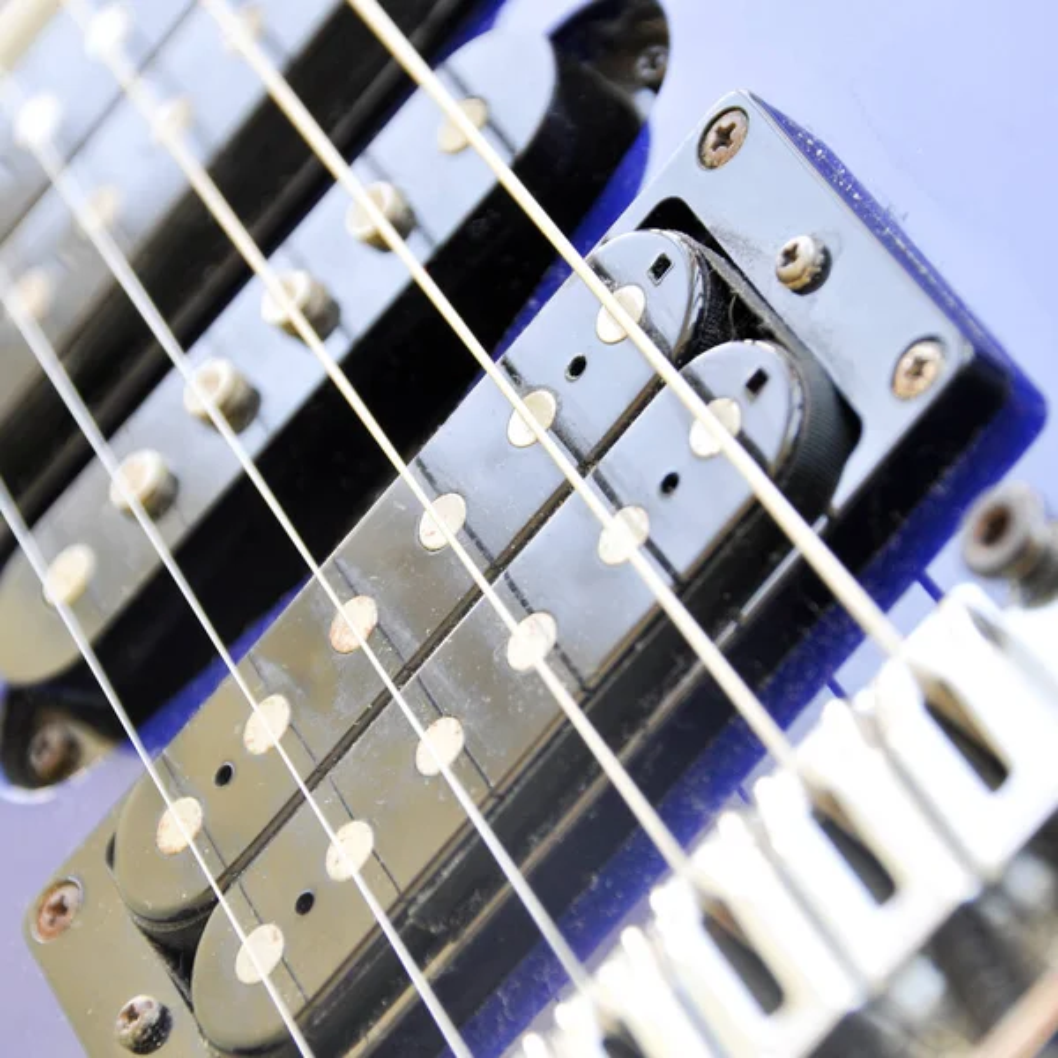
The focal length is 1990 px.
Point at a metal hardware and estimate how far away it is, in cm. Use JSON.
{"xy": [57, 910], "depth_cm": 17.2}
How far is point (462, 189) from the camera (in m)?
0.169
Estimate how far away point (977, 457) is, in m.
0.139
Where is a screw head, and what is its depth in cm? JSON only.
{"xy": [1005, 531], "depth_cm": 12.3}
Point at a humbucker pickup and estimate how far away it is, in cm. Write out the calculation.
Location: (566, 595)
Opposite edges: (87, 1039), (884, 242)
Span in pixels = √((884 - 87)² + (1039 - 242)²) = 1127 px
Actual span ≈ 8.4 cm
Distance = focal length × actual span / span in pixels = 1990 × 8.4 / 1127 = 14.8 cm
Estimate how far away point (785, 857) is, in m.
0.124
